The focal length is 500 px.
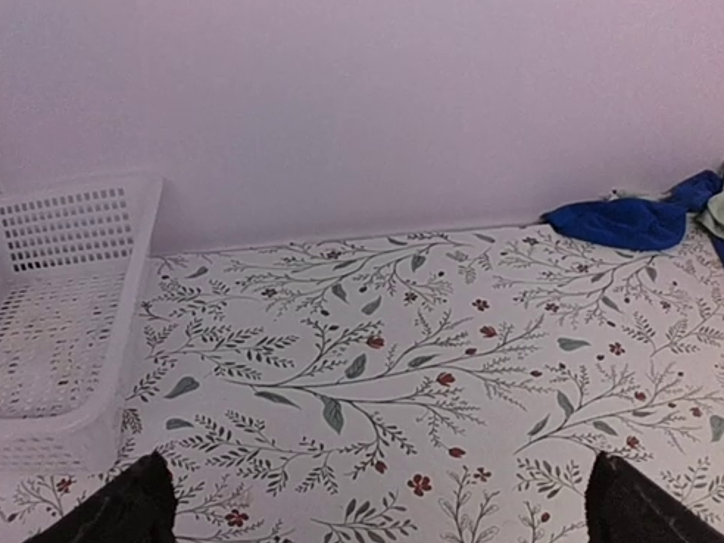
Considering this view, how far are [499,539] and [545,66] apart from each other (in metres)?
0.495

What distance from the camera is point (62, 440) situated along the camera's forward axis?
266mm

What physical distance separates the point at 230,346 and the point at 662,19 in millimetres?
640

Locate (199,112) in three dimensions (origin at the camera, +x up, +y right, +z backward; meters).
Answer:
(0.167, -0.175, -0.497)

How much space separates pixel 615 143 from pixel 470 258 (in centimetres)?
27.2

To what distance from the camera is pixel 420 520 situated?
0.307 m

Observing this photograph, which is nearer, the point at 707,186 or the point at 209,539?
the point at 209,539

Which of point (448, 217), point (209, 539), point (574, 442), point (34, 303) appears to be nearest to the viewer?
point (209, 539)

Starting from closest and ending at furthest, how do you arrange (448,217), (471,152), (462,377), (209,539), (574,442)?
1. (209,539)
2. (574,442)
3. (462,377)
4. (471,152)
5. (448,217)

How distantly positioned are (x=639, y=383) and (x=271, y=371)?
324mm

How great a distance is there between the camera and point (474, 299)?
499 millimetres

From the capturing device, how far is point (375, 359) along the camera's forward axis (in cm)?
43.2

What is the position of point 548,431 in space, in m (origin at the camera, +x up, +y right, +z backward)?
(-0.127, 0.144, -0.361)

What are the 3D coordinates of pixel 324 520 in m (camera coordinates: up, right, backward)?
(-0.166, -0.026, -0.308)

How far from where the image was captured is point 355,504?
1.044 feet

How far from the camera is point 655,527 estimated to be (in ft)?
0.218

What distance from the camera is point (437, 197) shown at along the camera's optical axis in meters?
0.604

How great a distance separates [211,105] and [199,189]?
0.100 metres

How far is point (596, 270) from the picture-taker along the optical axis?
1.757 ft

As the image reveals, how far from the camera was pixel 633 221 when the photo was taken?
576 mm

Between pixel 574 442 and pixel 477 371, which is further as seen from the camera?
pixel 477 371

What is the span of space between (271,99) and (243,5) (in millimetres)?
106
